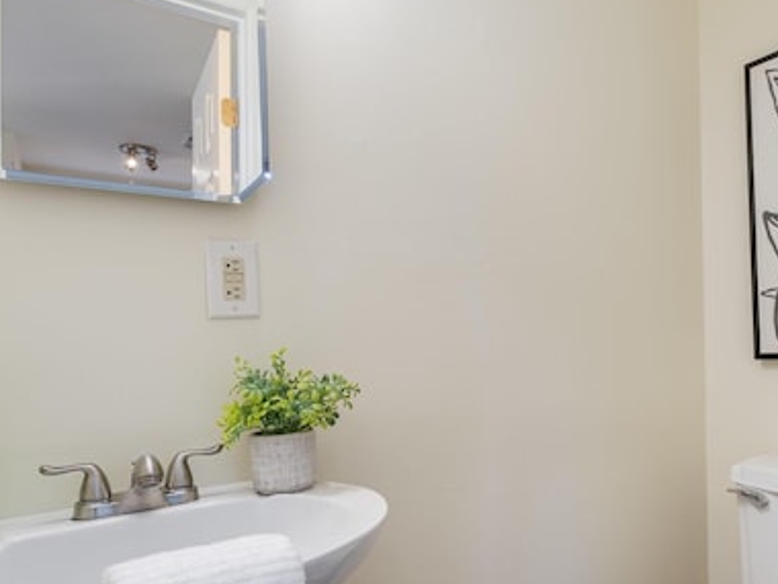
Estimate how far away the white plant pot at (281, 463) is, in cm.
85.9
